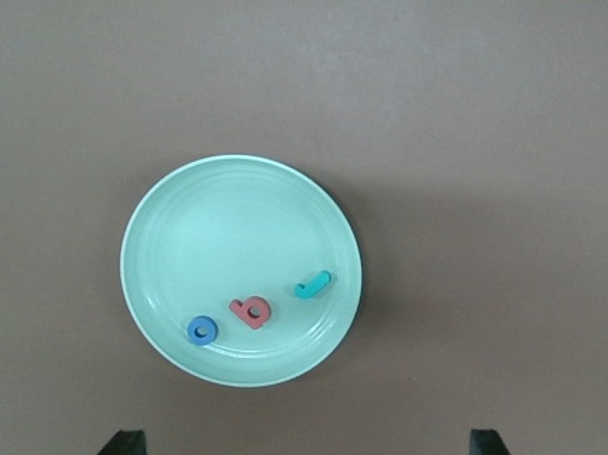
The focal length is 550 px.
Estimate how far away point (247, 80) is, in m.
0.437
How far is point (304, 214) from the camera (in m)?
0.454
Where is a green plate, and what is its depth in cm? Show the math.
Location: (232, 228)
Edge pixels: (133, 217), (349, 324)
Size in pixels = √((349 − 133)² + (324 − 217)²) = 241 px
True size ≈ 19.6 cm
Distance = focal length × true size ÷ size in pixels = 550 × 19.6 ÷ 241 = 44.7 cm
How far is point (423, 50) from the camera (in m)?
0.428
